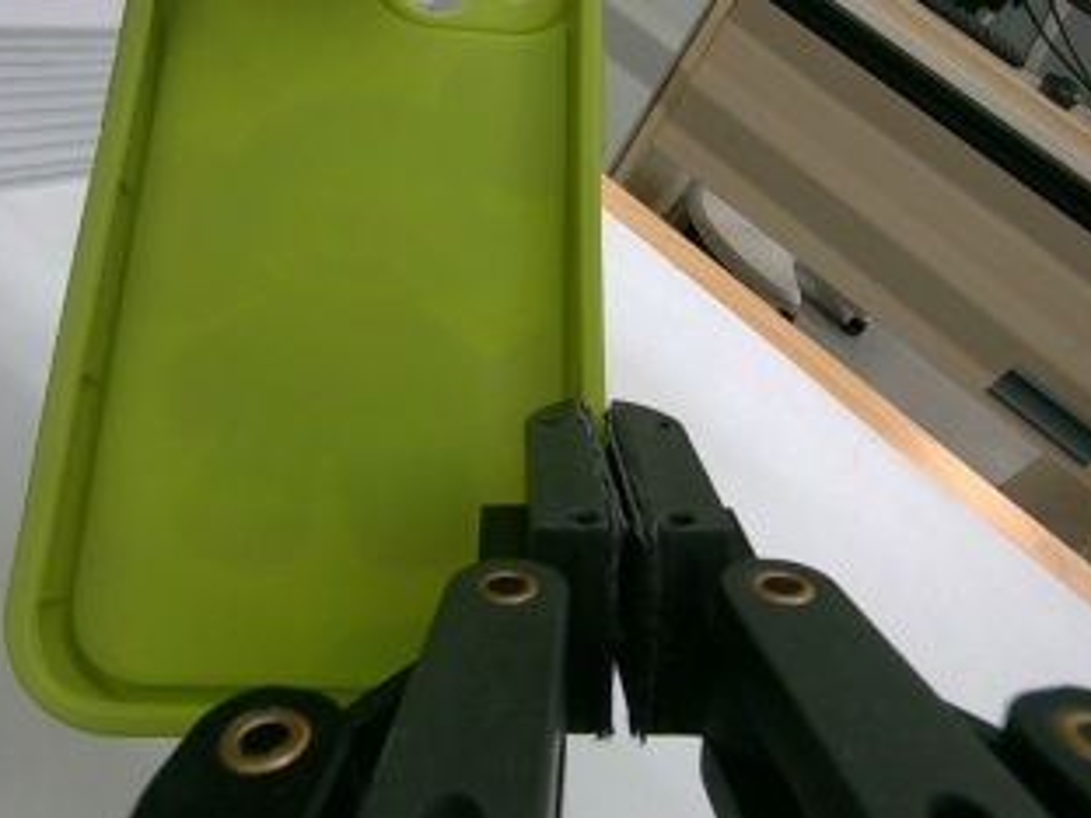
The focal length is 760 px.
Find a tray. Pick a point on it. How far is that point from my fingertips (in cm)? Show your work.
Where the fingertips would meet: at (590, 463), depth ≈ 11.2 cm
Tray: at (333, 316), depth ≈ 10.0 cm
Ahead = object depth - fingertip depth = 10.0 - 11.2 = -1.2 cm
Right of the fingertips ≈ -3.5 cm
Down from the fingertips ≈ -2.0 cm
Distance = √(ahead² + right² + down²) = √((-1.2)² + (-3.5)² + (-2.0)²) = 4.2 cm
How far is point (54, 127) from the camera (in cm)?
29.0
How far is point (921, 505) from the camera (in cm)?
39.9
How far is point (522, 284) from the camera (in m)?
0.10
